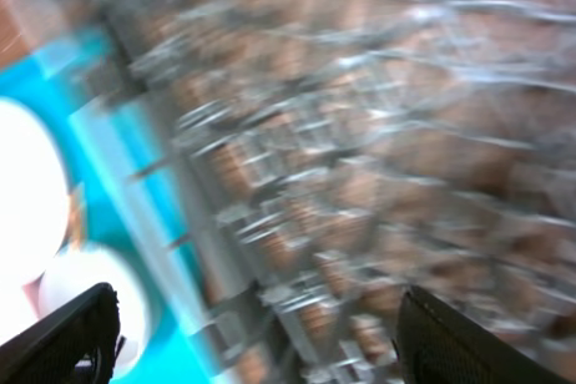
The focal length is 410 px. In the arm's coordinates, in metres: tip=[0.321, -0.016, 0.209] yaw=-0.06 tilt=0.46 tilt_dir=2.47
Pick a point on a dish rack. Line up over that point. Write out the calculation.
Dish rack: pixel (388, 85)
Where the gripper would land: (370, 161)
Gap right in the image ≈ 0.010 m
Gap up in the image ≈ 0.054 m
Image right, in the arm's axes = (cos(yaw), sin(yaw)) = (cos(-0.06), sin(-0.06)) = (0.998, -0.060)
Image up, in the arm's axes = (-sin(yaw), cos(yaw)) = (0.060, 0.998)
Move = gap right × image right + gap up × image up = 0.010 × (0.998, -0.060) + 0.054 × (0.060, 0.998) = (0.013, 0.053) m
New position = tip + move = (0.321, -0.016) + (0.013, 0.053) = (0.334, 0.037) m
Length of the move = √(0.013² + 0.053²) = 0.055 m
Lined up before moving (within 0.02 m)? 0.055 ≥ 0.02, so no
